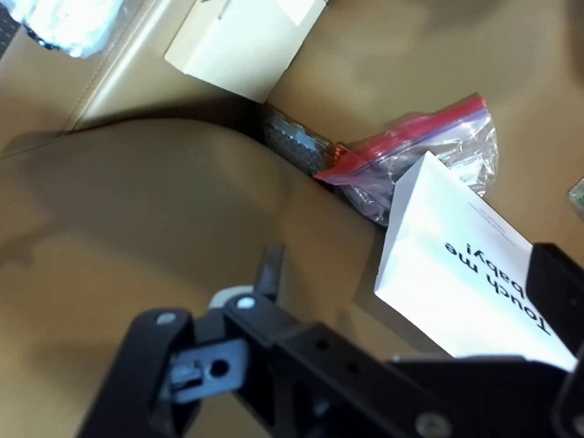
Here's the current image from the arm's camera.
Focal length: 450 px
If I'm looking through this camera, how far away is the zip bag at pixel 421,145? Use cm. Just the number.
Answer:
55.6
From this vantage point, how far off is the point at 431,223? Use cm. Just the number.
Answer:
42.2
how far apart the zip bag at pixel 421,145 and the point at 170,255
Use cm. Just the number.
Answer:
37.6
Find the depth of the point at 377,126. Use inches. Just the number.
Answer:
22.9
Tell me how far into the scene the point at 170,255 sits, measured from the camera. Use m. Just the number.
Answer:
0.293
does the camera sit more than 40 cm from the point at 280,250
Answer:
No.
